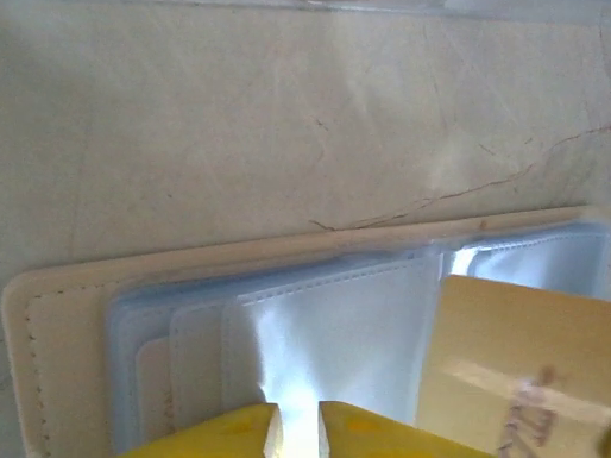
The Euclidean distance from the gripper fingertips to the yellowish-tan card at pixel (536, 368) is 5.2 cm.
